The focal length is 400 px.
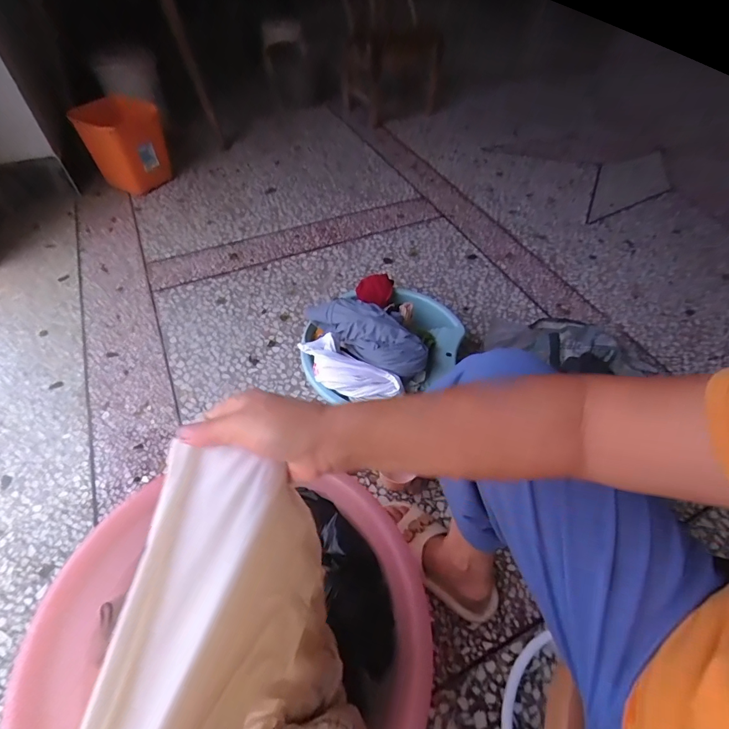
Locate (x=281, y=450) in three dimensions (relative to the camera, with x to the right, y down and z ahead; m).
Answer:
(-0.060, 0.062, 0.290)

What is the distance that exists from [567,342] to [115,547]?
0.923m

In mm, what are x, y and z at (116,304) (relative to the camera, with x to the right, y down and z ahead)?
(-685, -166, 1110)

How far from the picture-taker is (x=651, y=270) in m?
1.223

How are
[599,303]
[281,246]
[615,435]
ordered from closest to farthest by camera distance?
[615,435] → [599,303] → [281,246]

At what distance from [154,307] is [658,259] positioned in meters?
1.511

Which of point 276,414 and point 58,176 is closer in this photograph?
point 276,414

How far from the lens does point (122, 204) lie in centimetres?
142.5

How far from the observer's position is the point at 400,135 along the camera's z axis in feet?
5.236

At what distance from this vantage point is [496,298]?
111.9 centimetres

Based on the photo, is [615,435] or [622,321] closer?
[615,435]

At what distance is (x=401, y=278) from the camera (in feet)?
3.853

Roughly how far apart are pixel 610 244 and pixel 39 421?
5.360 ft

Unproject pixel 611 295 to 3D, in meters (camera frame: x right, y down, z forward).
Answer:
(0.702, -0.196, 1.142)

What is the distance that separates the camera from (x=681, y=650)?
336mm

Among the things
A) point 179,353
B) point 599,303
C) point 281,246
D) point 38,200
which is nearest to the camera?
point 179,353

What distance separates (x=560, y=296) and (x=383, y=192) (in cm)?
72.0

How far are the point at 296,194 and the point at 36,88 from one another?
111.6 cm

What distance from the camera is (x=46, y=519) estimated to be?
746 millimetres

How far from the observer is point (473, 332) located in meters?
1.045

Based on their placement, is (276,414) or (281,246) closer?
(276,414)

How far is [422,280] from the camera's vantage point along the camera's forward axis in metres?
1.139

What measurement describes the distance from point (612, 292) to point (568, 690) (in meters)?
1.035
